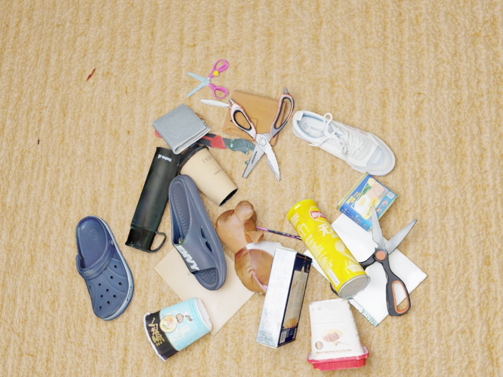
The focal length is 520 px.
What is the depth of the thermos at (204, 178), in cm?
120.0
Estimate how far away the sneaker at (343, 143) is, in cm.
113.5
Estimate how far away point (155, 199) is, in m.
1.196
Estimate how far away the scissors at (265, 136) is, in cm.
118.9
